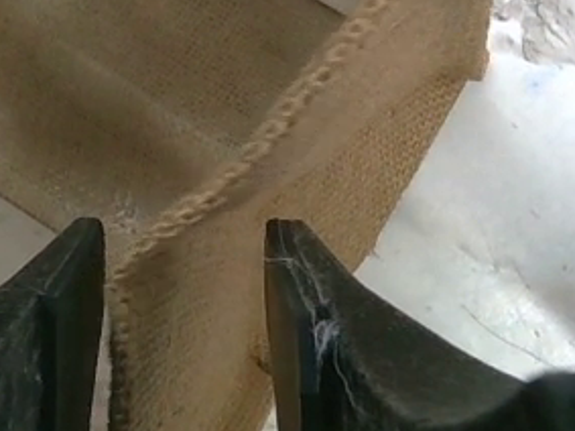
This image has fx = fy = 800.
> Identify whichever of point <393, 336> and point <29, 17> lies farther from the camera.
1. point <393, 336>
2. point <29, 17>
2
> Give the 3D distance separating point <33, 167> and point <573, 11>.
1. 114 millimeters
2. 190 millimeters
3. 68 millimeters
2
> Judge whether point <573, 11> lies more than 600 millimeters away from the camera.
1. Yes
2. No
2
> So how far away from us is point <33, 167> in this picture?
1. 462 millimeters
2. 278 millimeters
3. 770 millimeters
2
